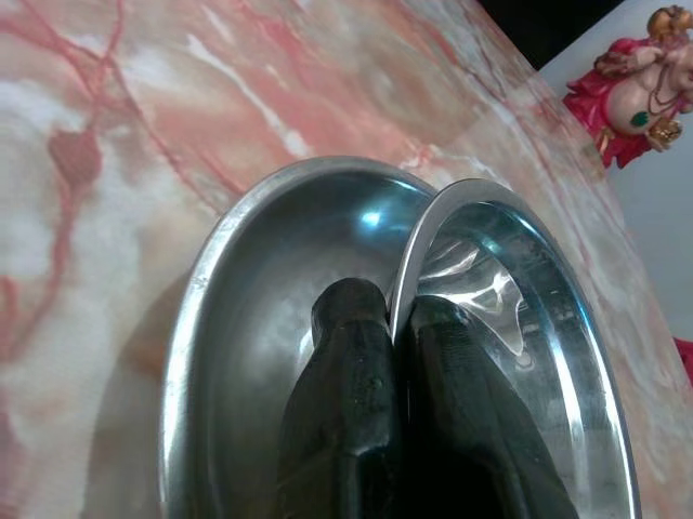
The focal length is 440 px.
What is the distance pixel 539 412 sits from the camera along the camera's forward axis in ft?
0.593

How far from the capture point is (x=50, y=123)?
0.436ft

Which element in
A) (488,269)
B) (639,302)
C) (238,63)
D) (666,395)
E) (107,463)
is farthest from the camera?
(639,302)

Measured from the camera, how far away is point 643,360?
397 millimetres

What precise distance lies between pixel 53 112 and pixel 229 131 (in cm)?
6.3

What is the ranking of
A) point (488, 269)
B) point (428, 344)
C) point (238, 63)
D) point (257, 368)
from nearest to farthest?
point (428, 344) < point (257, 368) < point (488, 269) < point (238, 63)

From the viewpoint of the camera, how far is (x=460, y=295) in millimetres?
172

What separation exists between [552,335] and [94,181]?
183 millimetres

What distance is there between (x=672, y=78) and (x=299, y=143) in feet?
4.124

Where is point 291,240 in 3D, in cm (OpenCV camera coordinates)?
(-2.0, -0.6, 15.0)

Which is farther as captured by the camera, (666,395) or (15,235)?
(666,395)

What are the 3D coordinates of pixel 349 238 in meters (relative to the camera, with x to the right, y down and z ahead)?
(-0.001, -0.008, 0.171)

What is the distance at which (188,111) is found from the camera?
0.173 metres

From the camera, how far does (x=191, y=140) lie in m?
0.166

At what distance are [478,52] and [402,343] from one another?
55.0 centimetres

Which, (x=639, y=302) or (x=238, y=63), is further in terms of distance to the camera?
(x=639, y=302)

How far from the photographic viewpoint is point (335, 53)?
280 mm

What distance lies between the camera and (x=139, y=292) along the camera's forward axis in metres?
0.126

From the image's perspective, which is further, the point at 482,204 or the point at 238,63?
the point at 238,63

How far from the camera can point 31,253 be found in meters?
0.113

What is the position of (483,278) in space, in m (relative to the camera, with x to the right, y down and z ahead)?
(0.054, 0.008, 0.176)

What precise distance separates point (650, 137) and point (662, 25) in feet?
0.873

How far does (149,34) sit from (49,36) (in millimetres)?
41
